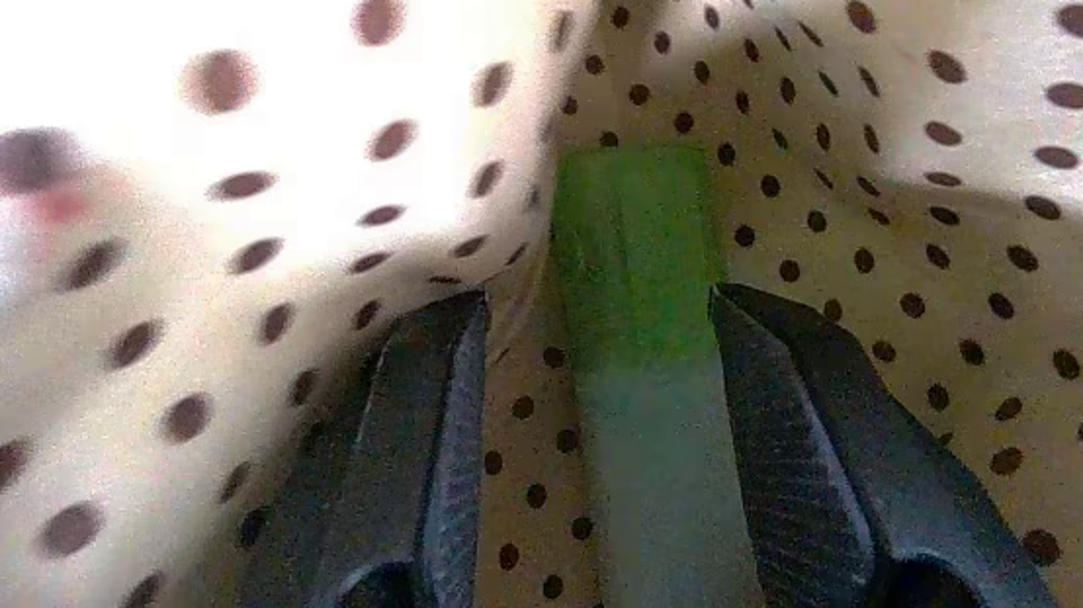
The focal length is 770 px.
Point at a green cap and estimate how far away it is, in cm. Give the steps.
Position in the image: (632, 229)
Endpoints: (621, 148), (652, 365)
Span in the image = sqrt((652 - 621)**2 + (365 - 148)**2) = 219 px
Physical span ~ 3.5 cm
Depth = focal length * physical span / span in the image = 770 * 3.5 / 219 = 12.3 cm
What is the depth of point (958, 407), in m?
0.106
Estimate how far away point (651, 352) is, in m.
0.110
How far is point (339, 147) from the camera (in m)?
0.066
